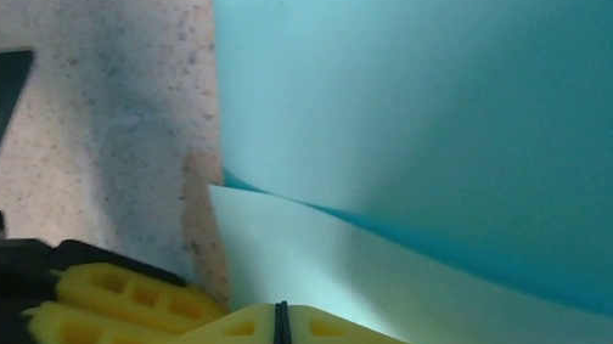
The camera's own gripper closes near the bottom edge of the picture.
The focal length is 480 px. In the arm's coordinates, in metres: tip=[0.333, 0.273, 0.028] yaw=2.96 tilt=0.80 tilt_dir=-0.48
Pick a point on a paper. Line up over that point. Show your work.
Paper: pixel (291, 253)
Going straight down, the gripper lands at: (344, 290)
Error right in the picture ≈ -0.016 m
Error up in the picture ≈ 0.003 m
Picture right, in the arm's axes = (cos(yaw), sin(yaw)) = (cos(2.96), sin(2.96)) = (-0.984, 0.181)
Picture up, in the arm's axes = (-sin(yaw), cos(yaw)) = (-0.181, -0.984)
Move = error right × picture right + error up × picture up = -0.016 × (-0.984, 0.181) + 0.003 × (-0.181, -0.984) = (0.015, -0.006) m
Goal = tip + move = (0.333, 0.273) + (0.015, -0.006) = (0.348, 0.267) m
Length of the move = √(0.015² + (-0.006)²) = 0.016 m
Lined up before the move (within 0.02 m)? 0.016 < 0.02, so yes
